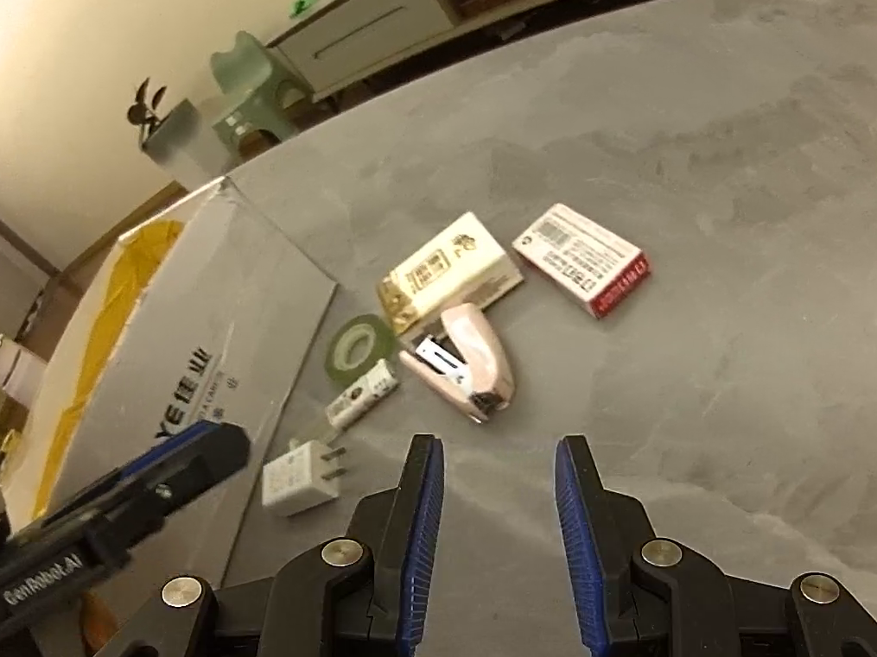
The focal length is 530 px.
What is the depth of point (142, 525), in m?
0.133
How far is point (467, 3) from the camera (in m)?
1.396
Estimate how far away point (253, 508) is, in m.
0.301
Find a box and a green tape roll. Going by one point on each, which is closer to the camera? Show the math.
Box: pixel (590, 261), depth ≈ 25.8 cm
Green tape roll: pixel (365, 338), depth ≈ 33.2 cm
Depths: 25.8 < 33.2
Closer: box
